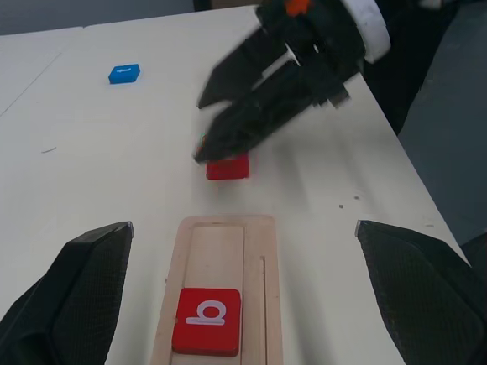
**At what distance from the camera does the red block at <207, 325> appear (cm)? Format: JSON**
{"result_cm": 15.6}

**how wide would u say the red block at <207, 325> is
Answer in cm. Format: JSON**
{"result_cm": 3.0}

